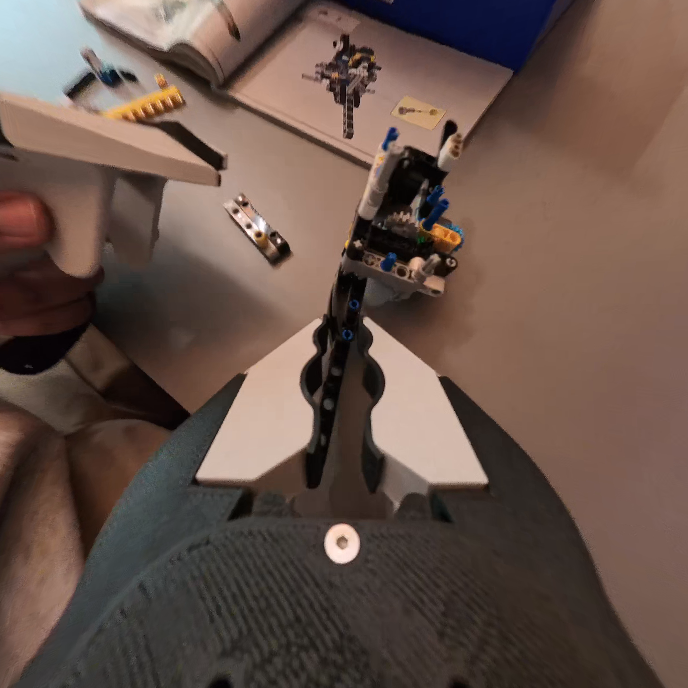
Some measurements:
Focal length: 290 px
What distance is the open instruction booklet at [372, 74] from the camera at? Roughly 22.5 cm.
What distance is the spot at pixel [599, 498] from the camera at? Roughly 14.3 cm.
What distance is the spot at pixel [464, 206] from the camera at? Roughly 19.3 cm.
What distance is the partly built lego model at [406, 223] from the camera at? Roughly 14.1 cm.
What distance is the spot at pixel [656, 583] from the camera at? Roughly 13.2 cm.
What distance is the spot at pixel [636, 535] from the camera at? Roughly 13.7 cm.
